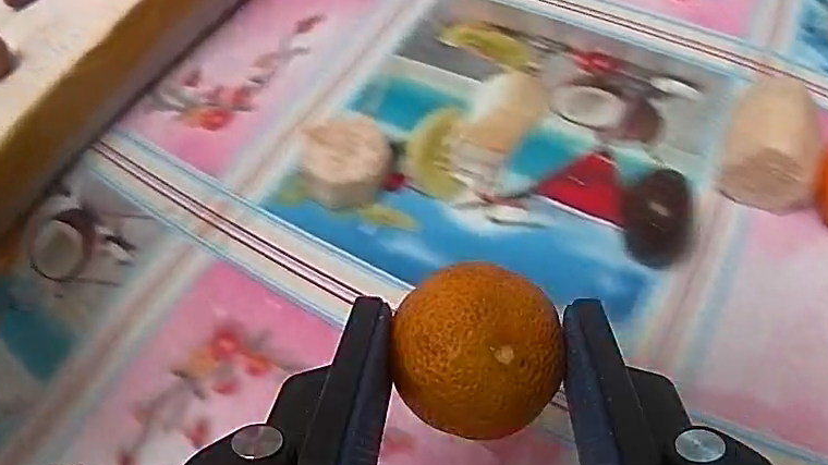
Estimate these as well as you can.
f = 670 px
Question: Reading this photo left to right like a line of text, which comes first, the dark plum or the small orange at pixel (476,367)?
Answer: the small orange

Question: Would it be a mistake to describe the small orange at pixel (476,367) as being to the right of the pale cylinder at pixel (775,146) in this photo?
Answer: yes

Question: To drag the dark plum toward the middle of the image, which side of it do you hold, right or left?
Answer: left

